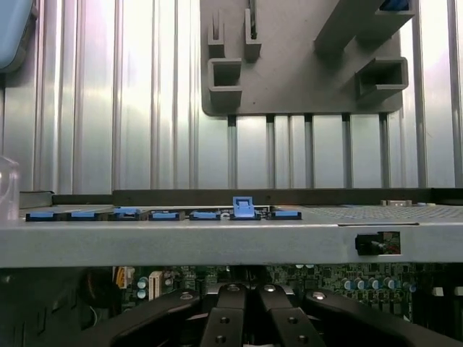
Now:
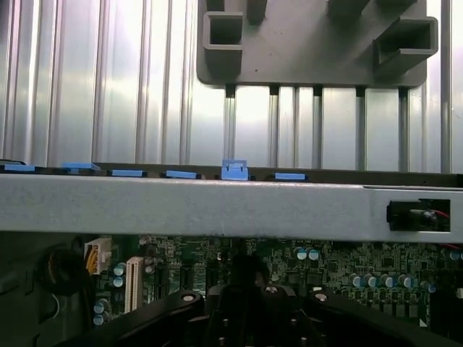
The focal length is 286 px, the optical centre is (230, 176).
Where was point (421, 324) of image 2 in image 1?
[405, 320]
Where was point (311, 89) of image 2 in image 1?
[302, 116]
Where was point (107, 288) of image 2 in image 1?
[131, 300]
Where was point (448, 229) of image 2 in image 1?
[399, 252]
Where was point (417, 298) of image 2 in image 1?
[401, 297]
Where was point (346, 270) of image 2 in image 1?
[339, 275]
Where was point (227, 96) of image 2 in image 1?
[229, 125]
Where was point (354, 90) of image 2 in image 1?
[340, 116]
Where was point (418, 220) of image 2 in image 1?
[375, 249]
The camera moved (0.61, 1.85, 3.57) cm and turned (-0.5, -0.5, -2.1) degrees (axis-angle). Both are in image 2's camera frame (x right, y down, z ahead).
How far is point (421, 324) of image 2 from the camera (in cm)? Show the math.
Same point in image 1: (405, 320)
Lens distortion: small
With the camera's turn undone = (405, 320) rotated by (0.5, 0.5, 2.1) degrees = (402, 324)
Shift in x = 402 - 421 = -19 px
Pixels from centre = 402 - 230 = 172 px
Depth = (focal length * move right - pixels from centre * move ahead) / shift = (286 * 0.61 - 172 * 3.57) / (-19) = (174.46 - 614.04) / (-19) = -439.58 / (-19) = 23.1 cm
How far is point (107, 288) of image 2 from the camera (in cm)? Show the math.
Same point in image 1: (131, 300)
Lens distortion: small
With the camera's turn undone = (131, 300) rotated by (0.5, 0.5, 2.1) degrees = (130, 293)
Shift in x = 130 - 107 = 23 px
Pixels from centre = 130 - 230 = -100 px
Depth = (focal length * move right - pixels from centre * move ahead) / shift = (286 * 0.61 - (-100) * 3.57) / 23 = (174.46 - (-357)) / 23 = 531.46 / 23 = 23.1 cm
